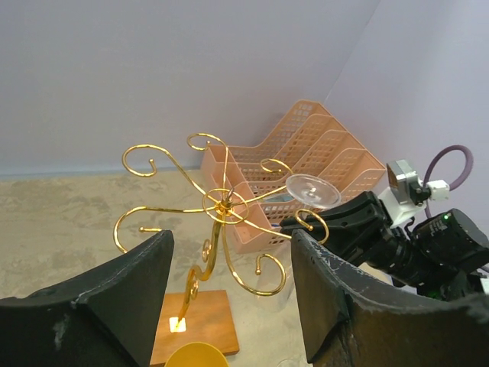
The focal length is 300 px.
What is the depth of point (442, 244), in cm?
35.6
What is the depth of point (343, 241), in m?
0.370
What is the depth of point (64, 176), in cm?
70.9
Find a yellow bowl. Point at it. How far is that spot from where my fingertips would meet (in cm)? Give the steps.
Where the fingertips would meet: pixel (231, 236), depth ≈ 14.8 cm
Yellow bowl: pixel (194, 355), depth ≈ 37.5 cm
Forward = object depth − fingertip depth = 37.5 − 14.8 = 22.7 cm
Right of the fingertips ≈ -6.1 cm
Down from the fingertips ≈ 19.0 cm
Straight-line distance = √(forward² + right² + down²) = √(22.7² + (-6.1)² + 19.0²) = 30.2 cm
